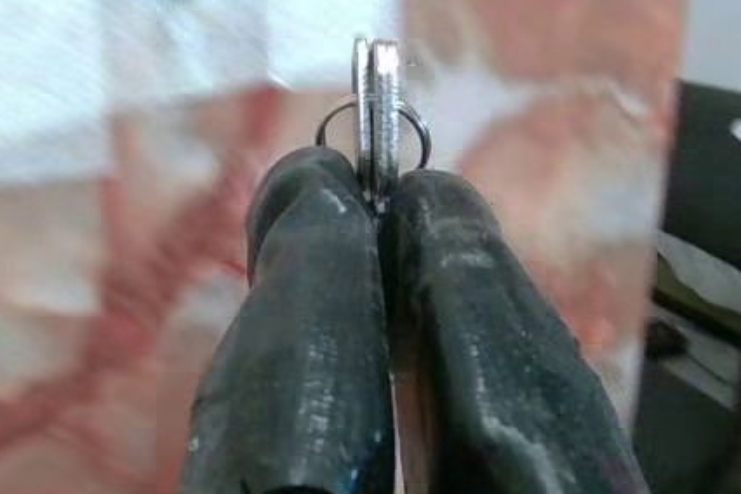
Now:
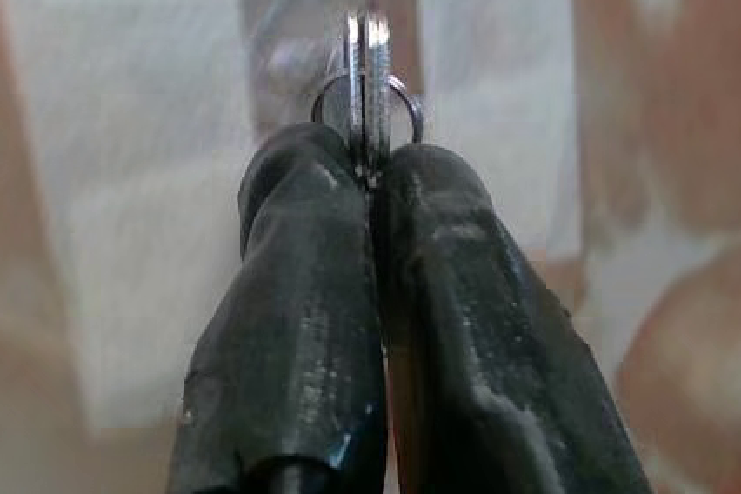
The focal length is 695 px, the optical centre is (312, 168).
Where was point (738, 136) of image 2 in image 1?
out of view
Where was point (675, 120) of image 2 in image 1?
out of view
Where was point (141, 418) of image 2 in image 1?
out of view
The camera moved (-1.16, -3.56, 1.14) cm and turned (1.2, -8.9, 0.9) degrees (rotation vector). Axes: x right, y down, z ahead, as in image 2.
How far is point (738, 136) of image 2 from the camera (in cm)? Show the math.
In image 1: out of view, so can't triangulate
Depth by eye ≈ 16.1 cm
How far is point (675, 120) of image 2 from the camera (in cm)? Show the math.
In image 1: out of view, so can't triangulate
Depth by eye ≈ 15.1 cm
